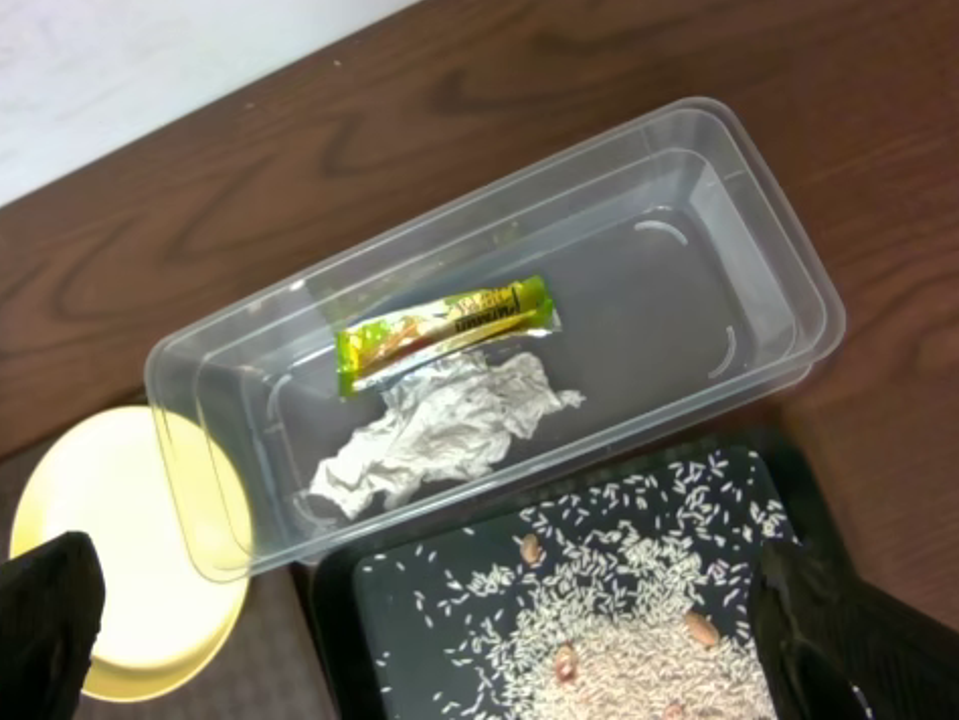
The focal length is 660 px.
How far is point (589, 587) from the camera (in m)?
0.365
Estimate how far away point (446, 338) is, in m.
0.391
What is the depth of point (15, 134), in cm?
47.4
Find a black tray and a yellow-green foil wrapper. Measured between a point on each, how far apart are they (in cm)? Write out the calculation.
Black tray: at (353, 575), depth ≈ 40.3 cm
Yellow-green foil wrapper: at (389, 344), depth ≈ 39.9 cm
Offset in the image plane ≈ 14.4 cm
Depth offset = 40.3 - 39.9 = 0.4 cm
Total distance = √(offset in the image plane² + depth offset²) = √(14.4² + 0.4²) = 14.4 cm
